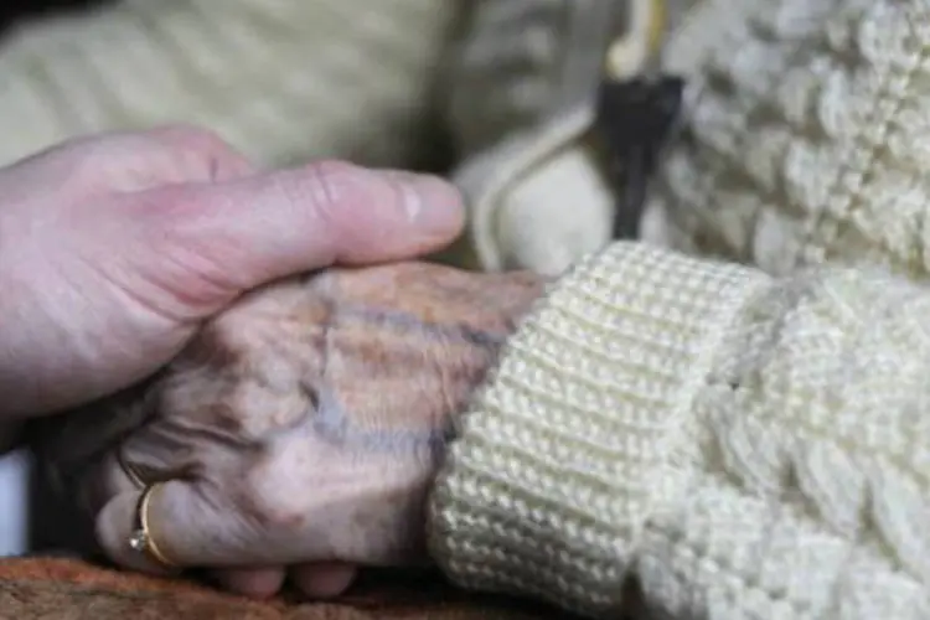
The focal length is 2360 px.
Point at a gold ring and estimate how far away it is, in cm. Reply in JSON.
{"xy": [145, 530], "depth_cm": 58.8}
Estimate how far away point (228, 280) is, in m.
0.608
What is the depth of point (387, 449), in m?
0.581
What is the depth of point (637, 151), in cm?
67.9
